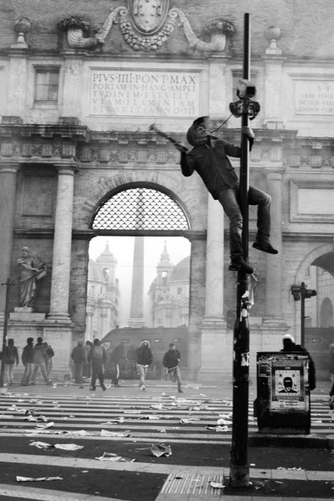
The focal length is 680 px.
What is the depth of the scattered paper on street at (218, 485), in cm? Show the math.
Edges: (209, 483), (225, 486)
Real size ≈ 16.9 cm
Apparent size = √((225 − 209)² + (486 − 483)²) = 16 px
Distance from the camera = focal length × real size / apparent size = 680 × 16.9 / 16 = 718.2 cm
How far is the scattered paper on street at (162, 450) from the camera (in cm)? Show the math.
Edges: (150, 451), (171, 450)
Real size ≈ 28.5 cm
Apparent size = √((171 − 150)² + (451 − 450)²) = 21 px
Distance from the camera = focal length × real size / apparent size = 680 × 28.5 / 21 = 922.9 cm
